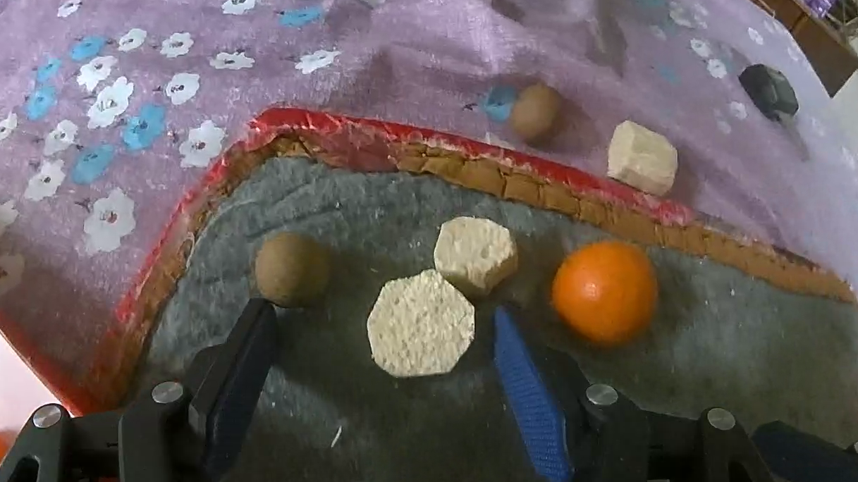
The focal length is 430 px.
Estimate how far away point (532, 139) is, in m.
0.17
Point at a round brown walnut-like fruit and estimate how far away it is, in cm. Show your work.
Position in the image: (291, 266)
Opposite edges: (254, 269), (328, 269)
Size in the image = 328 − 254 = 74 px
Actual size ≈ 2.1 cm
Distance from the camera = focal length × actual size / size in the image = 430 × 2.1 / 74 = 12.2 cm
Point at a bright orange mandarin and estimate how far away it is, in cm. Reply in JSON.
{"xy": [605, 287], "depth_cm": 11.6}
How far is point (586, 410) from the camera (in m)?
0.07
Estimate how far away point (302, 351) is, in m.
0.12
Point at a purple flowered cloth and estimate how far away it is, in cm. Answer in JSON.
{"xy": [56, 122], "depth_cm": 16.0}
